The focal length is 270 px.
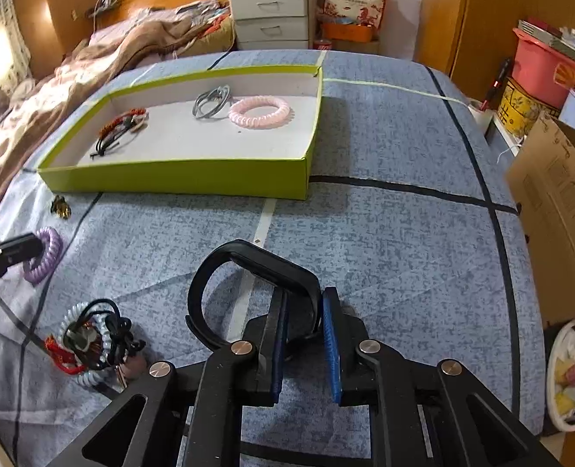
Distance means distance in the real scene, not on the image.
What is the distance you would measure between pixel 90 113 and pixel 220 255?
288mm

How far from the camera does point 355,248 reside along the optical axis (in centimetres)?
14.3

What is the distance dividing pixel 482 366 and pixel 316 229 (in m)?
0.123

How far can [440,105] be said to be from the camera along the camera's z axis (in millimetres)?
232

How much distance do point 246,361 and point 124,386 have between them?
8.6 centimetres

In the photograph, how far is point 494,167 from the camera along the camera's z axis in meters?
0.176

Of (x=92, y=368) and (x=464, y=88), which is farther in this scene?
(x=464, y=88)

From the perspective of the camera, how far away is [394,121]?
213 mm

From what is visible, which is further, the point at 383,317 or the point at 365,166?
the point at 365,166

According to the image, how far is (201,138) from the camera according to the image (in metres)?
0.212

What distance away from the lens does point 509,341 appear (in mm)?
101

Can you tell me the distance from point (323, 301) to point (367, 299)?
1.18 inches

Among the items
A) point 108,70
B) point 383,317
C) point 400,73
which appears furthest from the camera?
point 108,70

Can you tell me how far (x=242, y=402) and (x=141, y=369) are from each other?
0.075 metres

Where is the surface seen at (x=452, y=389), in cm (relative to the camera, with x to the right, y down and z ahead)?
(4.4, 4.3, 5.4)

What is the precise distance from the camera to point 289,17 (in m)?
0.973

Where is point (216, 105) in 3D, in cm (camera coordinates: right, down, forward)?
(-7.5, -13.1, 24.6)

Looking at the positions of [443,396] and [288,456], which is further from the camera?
[288,456]

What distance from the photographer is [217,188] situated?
16.6 cm

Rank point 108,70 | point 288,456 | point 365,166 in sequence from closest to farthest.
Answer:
point 288,456
point 365,166
point 108,70

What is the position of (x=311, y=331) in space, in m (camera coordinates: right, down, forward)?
(0.010, 0.043, 0.112)

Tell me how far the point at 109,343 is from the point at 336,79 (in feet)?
1.051

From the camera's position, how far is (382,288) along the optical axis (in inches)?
5.09
